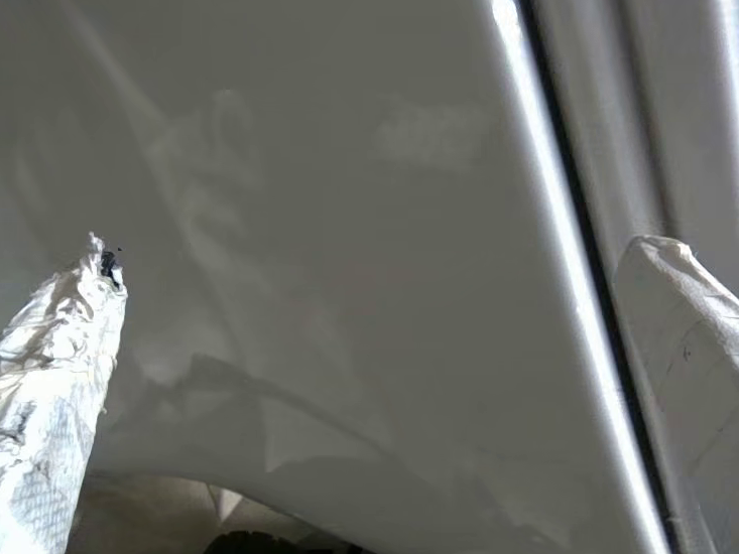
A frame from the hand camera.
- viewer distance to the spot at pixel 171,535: 0.581 m
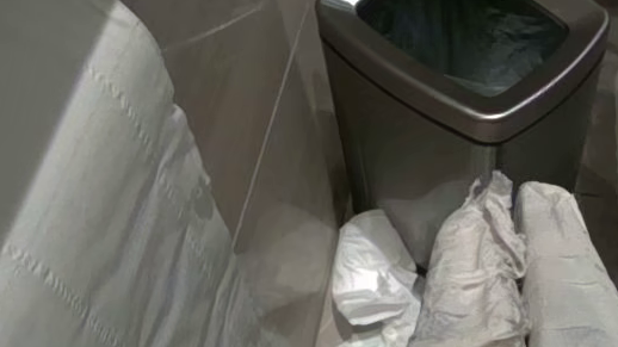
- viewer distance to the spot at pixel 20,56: 0.210 m
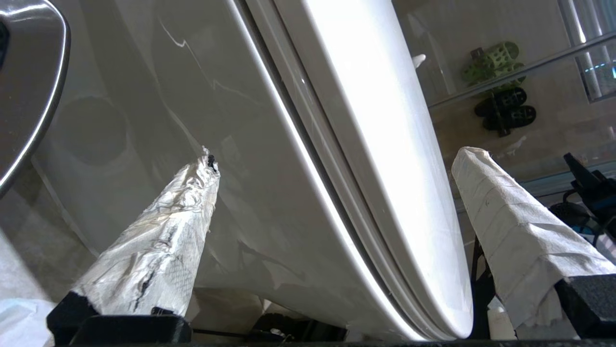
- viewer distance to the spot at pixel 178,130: 0.276 m
